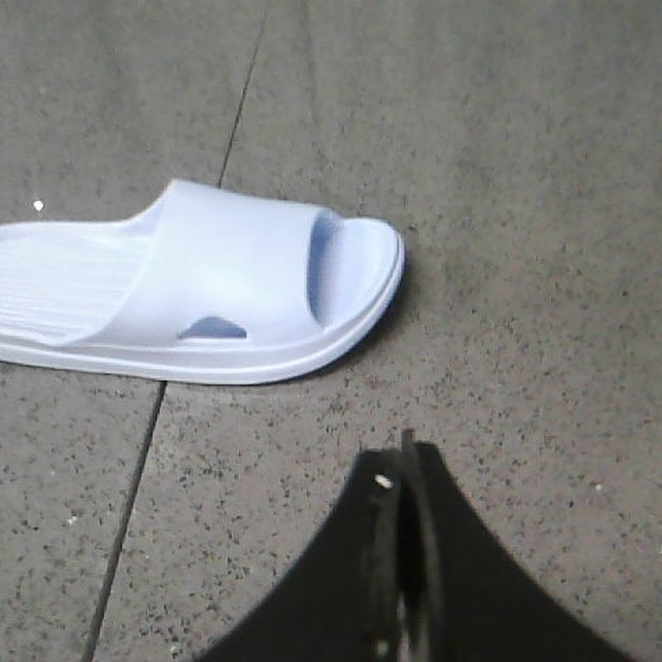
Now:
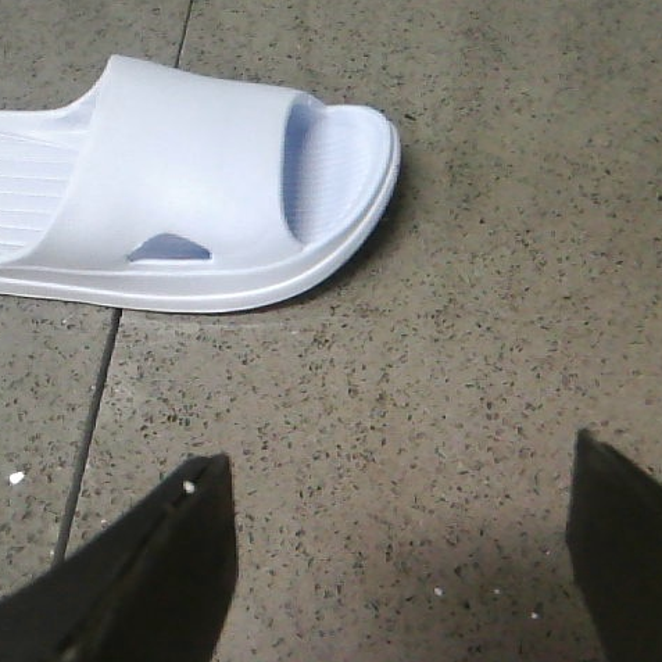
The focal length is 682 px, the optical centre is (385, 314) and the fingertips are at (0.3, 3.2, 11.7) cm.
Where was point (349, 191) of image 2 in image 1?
[361, 285]
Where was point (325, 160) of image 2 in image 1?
[342, 261]
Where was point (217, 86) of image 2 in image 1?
[256, 204]
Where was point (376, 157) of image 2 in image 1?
[384, 259]
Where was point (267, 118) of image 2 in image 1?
[295, 228]
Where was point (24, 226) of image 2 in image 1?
[91, 313]
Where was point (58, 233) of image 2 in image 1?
[123, 317]
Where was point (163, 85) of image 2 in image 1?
[213, 202]
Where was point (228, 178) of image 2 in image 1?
[264, 273]
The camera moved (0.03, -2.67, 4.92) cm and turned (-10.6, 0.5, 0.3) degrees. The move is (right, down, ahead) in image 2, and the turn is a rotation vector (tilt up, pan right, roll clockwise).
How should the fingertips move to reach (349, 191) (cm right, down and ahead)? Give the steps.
Same point in image 1: (361, 285)
Lens distortion: small
With the camera's turn undone = (361, 285) rotated by (10.6, -0.5, -0.3) degrees = (354, 156)
Shift in y = 156 - 191 = -35 px
Pixels from centre = 156 - 314 = -158 px
Depth = (focal length * move down - pixels from centre * move ahead) / shift = (682 * (-2.67) - (-158) * 4.92) / (-35) = (-1820.94 - (-777.36)) / (-35) = -1043.58 / (-35) = 29.8 cm
Right of the camera = (x - centre x) * depth / focal length = (349 - 385) * 29.8 / 682 = -1.6 cm
Down from the camera = (y - centre y) * depth / focal length = (191 - 314) * 29.8 / 682 = -5.4 cm
From the fingertips = (right, down, depth) - fingertips = (-1.6, -5.4, 29.8) - (0.3, 3.2, 11.7) = (-1.9, -8.6, 18.1) cm
If I closed now, would that point be between the fingertips? no
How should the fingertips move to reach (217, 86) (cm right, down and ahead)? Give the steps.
Same point in image 1: (256, 204)
Lens distortion: small
With the camera's turn undone = (256, 204) rotated by (10.6, -0.5, -0.3) degrees = (242, 69)
Shift in x = 242 - 217 = 25 px
Pixels from centre = 242 - 385 = -143 px
Depth = (focal length * move right - pixels from centre * move ahead) / shift = (682 * 0.03 - (-143) * 4.92) / 25 = (20.46 - (-703.56)) / 25 = 724.02 / 25 = 29.0 cm
Right of the camera = (x - centre x) * depth / focal length = (217 - 385) * 29.0 / 682 = -7.1 cm
Down from the camera = (y - centre y) * depth / focal length = (86 - 314) * 29.0 / 682 = -9.7 cm
From the fingertips = (right, down, depth) - fingertips = (-7.1, -9.7, 29.0) - (0.3, 3.2, 11.7) = (-7.4, -12.9, 17.3) cm
If I closed now, would that point be between the fingertips? no
